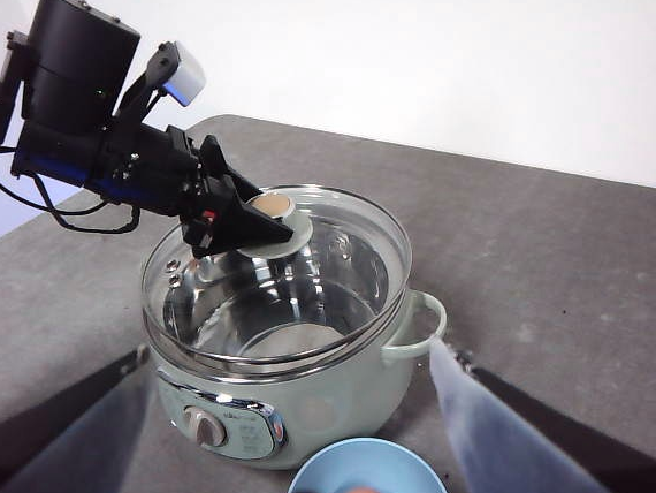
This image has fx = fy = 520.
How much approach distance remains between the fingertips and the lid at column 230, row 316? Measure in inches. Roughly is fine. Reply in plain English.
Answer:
The approach depth from the fingertips to the lid at column 230, row 316 is about 15 in.
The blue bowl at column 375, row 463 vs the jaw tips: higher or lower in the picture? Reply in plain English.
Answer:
In the picture, the blue bowl at column 375, row 463 appears lower than the jaw tips.
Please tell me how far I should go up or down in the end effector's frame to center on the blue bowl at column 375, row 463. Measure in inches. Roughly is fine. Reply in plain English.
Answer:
The up/down move of the end effector in its own frame that lines it up with the blue bowl at column 375, row 463 is 9 in down.
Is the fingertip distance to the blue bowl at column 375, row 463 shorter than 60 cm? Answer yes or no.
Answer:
Yes.
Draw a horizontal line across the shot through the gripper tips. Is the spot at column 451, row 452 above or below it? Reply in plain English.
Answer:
The spot at column 451, row 452 appears below the gripper tips in the shot.
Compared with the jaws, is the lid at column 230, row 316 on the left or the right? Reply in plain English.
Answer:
To line up with the lid at column 230, row 316, the gripper must shift left.
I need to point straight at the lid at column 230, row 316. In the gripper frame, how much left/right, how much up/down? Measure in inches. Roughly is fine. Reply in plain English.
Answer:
The in-plane displacement from the gripper axis to the lid at column 230, row 316 amounts to 3 in left and 7 in down.
